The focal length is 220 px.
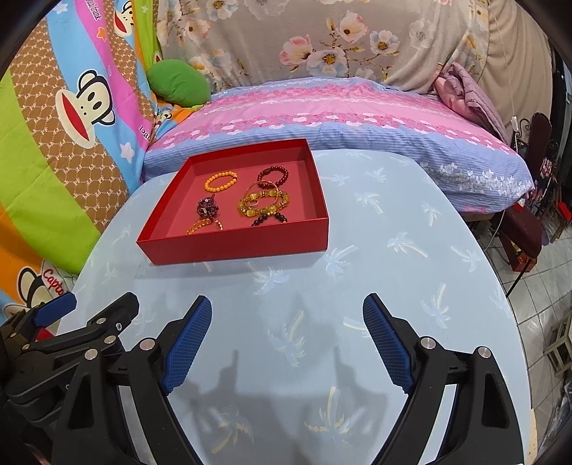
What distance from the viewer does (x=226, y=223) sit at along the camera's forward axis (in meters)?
0.32

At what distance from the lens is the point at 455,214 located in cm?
28.1

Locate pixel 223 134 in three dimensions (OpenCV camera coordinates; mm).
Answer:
(-162, -272, 506)

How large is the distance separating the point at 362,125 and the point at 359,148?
0.236 ft

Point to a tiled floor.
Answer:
(551, 272)

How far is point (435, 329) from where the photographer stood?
175 millimetres

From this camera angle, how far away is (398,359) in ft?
0.23

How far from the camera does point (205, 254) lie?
25.9 cm

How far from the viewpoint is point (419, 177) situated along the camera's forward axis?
13.95 inches

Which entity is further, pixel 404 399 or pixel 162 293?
pixel 162 293

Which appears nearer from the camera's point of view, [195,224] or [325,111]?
[195,224]

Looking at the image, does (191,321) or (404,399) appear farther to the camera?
(404,399)

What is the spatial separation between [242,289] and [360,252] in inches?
5.68

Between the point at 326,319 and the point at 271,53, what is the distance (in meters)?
1.25

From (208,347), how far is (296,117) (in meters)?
0.58

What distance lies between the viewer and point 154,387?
0.05 m

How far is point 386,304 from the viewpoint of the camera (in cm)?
20.6

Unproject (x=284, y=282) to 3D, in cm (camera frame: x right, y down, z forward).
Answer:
(-0.3, 4.6, 23.9)
